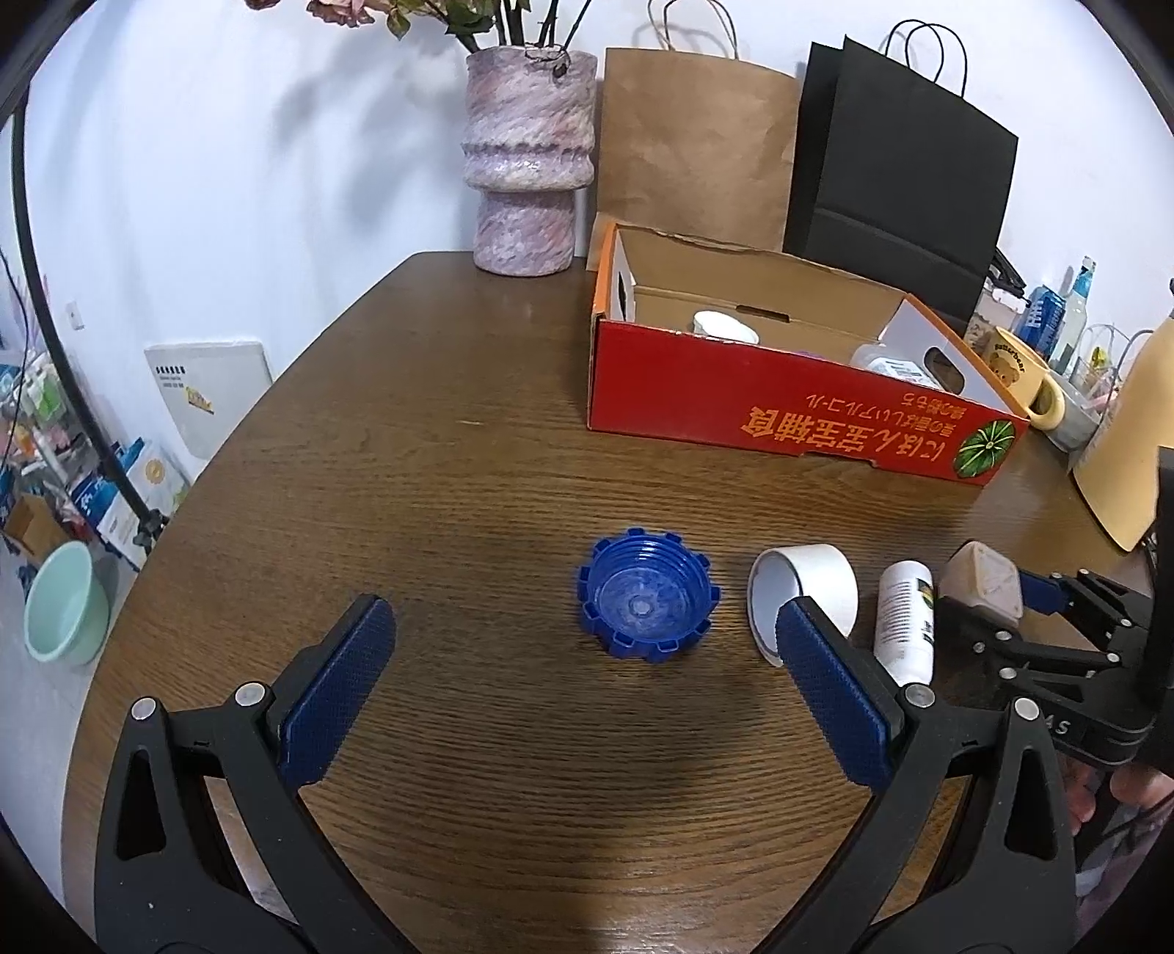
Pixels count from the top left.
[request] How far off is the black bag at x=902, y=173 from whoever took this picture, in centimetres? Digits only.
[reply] 29.3
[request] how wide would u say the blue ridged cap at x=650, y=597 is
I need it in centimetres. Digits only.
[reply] 5.2
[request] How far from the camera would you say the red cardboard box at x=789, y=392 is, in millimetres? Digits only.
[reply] 218
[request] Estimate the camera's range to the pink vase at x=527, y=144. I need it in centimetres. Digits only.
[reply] 31.7
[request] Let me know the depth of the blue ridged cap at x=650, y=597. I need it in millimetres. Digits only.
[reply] 173
